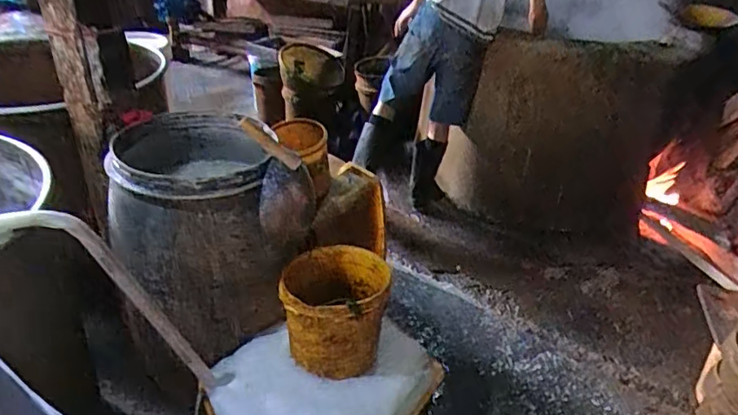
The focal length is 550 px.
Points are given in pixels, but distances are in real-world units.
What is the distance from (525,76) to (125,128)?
201.0 centimetres

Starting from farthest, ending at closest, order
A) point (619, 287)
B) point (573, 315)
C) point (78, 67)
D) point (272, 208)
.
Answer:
point (619, 287), point (573, 315), point (272, 208), point (78, 67)

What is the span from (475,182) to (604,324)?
94.5 cm

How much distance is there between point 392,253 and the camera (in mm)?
2371

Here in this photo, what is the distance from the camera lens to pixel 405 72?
2.56m

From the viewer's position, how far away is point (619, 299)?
234.0cm

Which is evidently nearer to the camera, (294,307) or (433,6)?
(294,307)

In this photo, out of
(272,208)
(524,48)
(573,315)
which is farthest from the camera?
(524,48)

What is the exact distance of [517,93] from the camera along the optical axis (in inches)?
109.14

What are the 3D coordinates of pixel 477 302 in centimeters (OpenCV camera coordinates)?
(43.2, 37.7, 219.3)

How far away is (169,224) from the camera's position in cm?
121.9

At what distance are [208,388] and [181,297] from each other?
235mm

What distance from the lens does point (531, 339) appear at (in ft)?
6.60

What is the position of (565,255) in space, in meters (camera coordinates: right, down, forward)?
(0.903, 0.223, 2.537)

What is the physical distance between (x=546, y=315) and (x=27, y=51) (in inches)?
91.16

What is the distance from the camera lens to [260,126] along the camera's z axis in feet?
4.47

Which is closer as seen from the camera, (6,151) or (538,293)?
(6,151)

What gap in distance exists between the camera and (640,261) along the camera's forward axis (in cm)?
261.6

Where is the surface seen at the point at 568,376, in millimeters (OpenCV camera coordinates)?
(673, 571, 1866)

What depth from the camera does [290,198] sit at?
1.44 meters

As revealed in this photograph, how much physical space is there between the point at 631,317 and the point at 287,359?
59.83 inches

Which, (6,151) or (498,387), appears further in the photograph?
(498,387)

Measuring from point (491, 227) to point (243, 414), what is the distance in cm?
162.0
